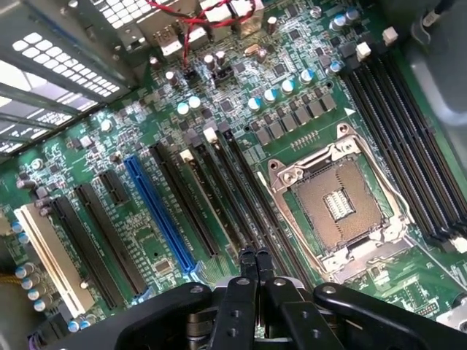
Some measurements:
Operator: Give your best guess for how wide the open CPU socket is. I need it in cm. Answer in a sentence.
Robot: The open CPU socket is approximately 7.6 centimeters in width.
